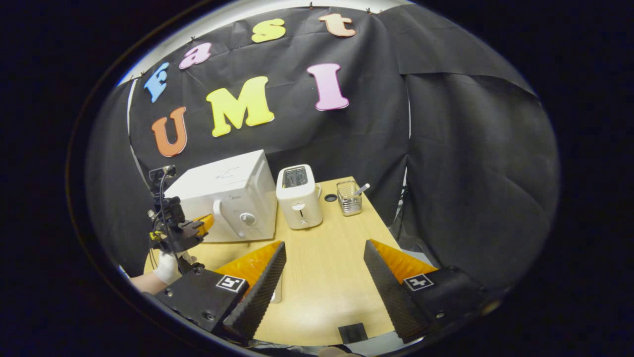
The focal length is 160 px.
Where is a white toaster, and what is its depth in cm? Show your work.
Location: (298, 194)
Edge pixels: (278, 201), (320, 193)
Size in the image = √((320 - 278)² + (201 - 193)²) = 43 px
Actual size ≈ 12.8 cm
Distance = focal length × actual size / size in the image = 160 × 12.8 / 43 = 47.6 cm
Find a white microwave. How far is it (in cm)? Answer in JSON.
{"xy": [225, 189], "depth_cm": 35.7}
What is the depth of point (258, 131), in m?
0.73
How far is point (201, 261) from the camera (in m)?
0.38
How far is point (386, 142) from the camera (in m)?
0.80
